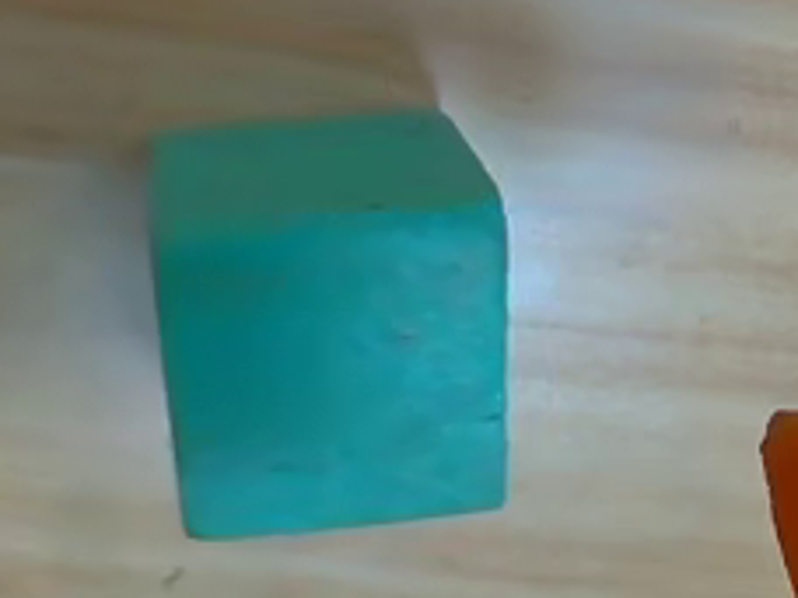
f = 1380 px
Q1. Would you mind estimating how wide the green cube is?
[1] 3.9 cm [2] 1.9 cm [3] 2.7 cm [4] 1.3 cm
A1. 1

Q2. For this image, determine the depth of the green cube.
[1] 31.4 cm [2] 15.4 cm [3] 7.5 cm
A2. 2

